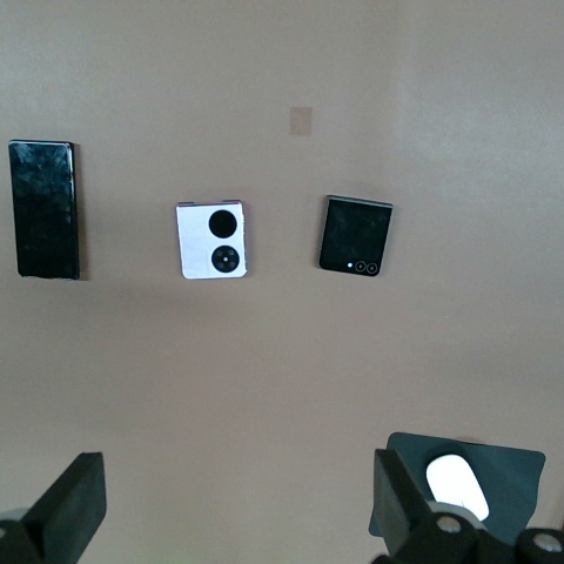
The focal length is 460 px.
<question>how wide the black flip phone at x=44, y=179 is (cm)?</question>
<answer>7.3 cm.</answer>
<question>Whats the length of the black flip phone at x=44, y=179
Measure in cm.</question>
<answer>15.7 cm.</answer>
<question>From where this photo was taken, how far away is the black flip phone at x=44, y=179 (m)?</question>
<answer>0.512 m.</answer>
